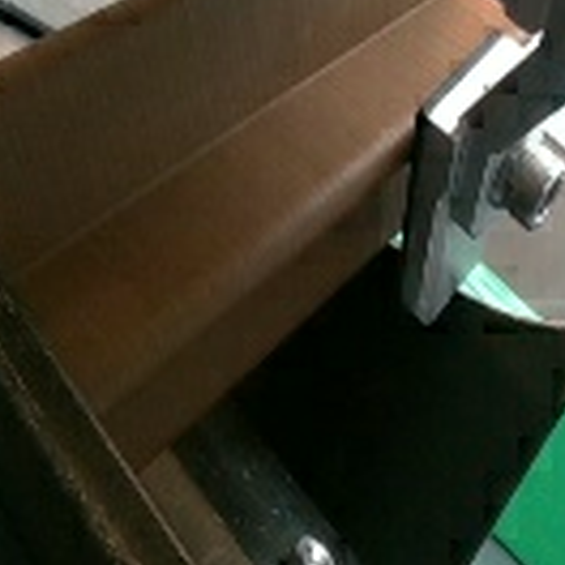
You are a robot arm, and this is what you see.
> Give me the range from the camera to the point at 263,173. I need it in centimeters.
11.0 centimeters
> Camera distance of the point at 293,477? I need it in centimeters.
16.6 centimeters
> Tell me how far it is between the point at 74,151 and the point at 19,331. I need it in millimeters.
22 millimeters
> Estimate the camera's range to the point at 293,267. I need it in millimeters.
114 millimeters
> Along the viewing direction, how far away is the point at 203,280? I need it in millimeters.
99 millimeters
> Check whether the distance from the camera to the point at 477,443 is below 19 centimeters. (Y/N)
Y
